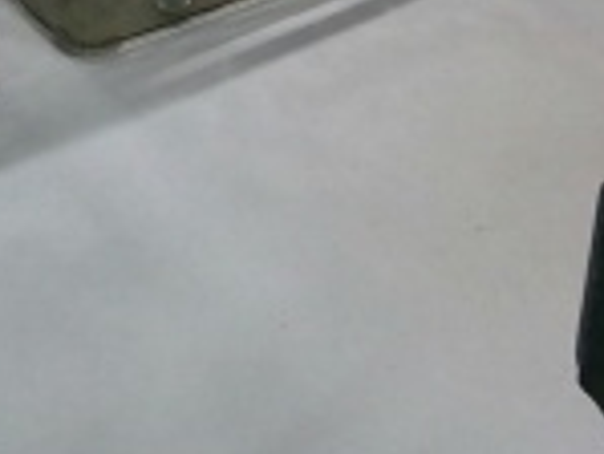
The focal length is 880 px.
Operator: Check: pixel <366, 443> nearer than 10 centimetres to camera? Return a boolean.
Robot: false
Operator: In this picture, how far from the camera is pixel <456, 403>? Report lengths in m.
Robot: Maybe 0.181 metres.
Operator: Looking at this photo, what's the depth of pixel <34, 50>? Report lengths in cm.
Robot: 22.6 centimetres from the camera.
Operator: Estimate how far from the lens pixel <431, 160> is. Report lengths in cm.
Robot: Its depth is about 23.1 centimetres.
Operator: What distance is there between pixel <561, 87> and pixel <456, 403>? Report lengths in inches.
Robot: ~4.8 inches
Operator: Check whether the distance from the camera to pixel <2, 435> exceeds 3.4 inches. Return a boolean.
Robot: true
